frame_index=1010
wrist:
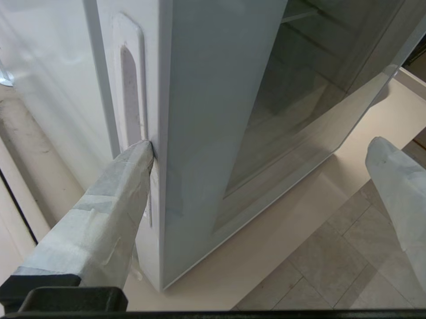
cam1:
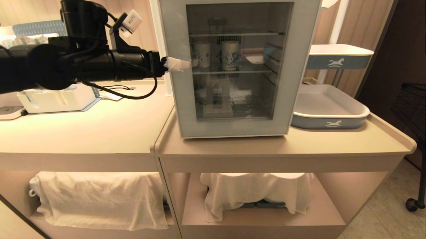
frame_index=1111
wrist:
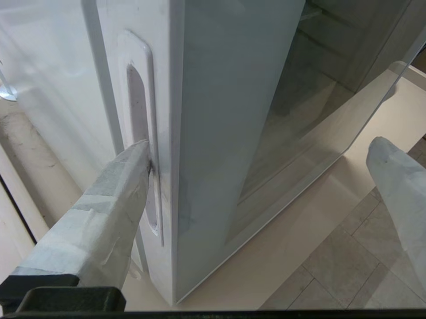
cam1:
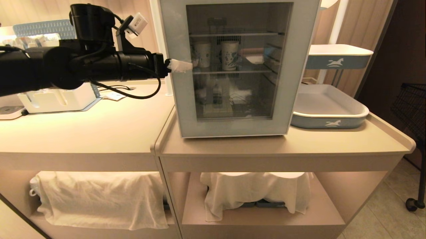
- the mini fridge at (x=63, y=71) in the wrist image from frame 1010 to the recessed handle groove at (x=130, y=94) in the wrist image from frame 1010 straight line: 93 mm
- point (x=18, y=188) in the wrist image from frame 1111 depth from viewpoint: 384 mm
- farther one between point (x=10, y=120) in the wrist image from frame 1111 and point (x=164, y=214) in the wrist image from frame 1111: point (x=10, y=120) in the wrist image from frame 1111
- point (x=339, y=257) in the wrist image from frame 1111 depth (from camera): 1341 mm
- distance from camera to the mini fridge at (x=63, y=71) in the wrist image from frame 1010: 191 mm
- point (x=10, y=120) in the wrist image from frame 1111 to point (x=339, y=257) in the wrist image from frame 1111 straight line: 1367 mm
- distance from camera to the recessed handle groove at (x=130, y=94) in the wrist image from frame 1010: 124 mm
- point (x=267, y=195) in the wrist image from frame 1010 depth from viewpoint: 411 mm
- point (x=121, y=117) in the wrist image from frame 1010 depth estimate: 143 mm
